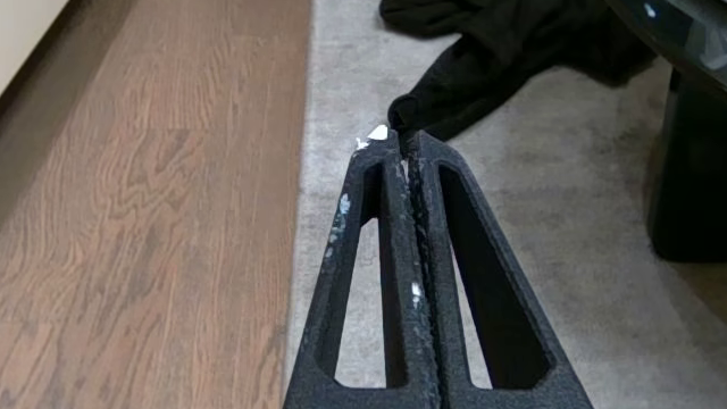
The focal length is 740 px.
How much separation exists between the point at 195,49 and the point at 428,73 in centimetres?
43.4

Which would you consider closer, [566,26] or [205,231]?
[205,231]

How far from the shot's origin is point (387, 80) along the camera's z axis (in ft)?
4.237

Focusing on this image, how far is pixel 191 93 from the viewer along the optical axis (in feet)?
4.115

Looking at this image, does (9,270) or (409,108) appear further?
(409,108)

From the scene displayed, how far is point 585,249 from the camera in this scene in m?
1.003

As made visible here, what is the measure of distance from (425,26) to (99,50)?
60.6cm

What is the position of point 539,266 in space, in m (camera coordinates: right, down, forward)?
(0.223, 0.081, 0.979)

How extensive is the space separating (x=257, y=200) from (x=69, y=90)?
17.59 inches

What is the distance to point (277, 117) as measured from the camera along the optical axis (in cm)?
120.9

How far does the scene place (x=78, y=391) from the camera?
837 millimetres

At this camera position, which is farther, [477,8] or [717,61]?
[477,8]

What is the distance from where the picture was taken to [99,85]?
126.7 cm

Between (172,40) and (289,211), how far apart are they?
20.69 inches

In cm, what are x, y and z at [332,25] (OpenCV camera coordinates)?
(-6.9, -34.4, 141.9)

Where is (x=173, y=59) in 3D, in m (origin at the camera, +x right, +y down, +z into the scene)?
(-0.353, -0.263, 1.330)

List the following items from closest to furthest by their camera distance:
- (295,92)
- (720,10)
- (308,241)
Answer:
(720,10), (308,241), (295,92)

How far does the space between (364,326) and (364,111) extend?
44.3 centimetres

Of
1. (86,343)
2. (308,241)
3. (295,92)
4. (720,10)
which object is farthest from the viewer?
(295,92)

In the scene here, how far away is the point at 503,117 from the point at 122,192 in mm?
612

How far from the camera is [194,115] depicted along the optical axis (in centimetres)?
121.2

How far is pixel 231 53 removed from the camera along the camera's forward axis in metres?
1.351

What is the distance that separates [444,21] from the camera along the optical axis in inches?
53.61
